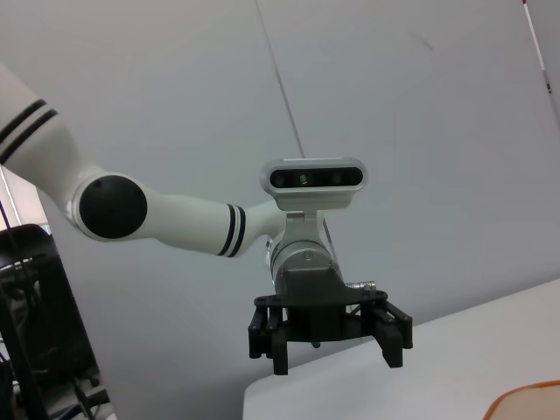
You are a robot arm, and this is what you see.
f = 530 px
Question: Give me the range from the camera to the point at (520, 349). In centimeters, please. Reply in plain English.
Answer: Its depth is about 67.7 cm.

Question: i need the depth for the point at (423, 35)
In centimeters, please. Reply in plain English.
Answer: Approximately 87.0 cm.

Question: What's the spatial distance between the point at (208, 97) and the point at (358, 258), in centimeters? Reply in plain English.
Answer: Roughly 36.1 cm in a straight line.

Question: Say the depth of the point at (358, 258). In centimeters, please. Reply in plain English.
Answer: Looks like 89.0 cm.

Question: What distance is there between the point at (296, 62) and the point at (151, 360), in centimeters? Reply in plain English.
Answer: I get 54.2 cm.

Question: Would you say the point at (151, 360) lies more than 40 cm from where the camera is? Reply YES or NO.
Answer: YES

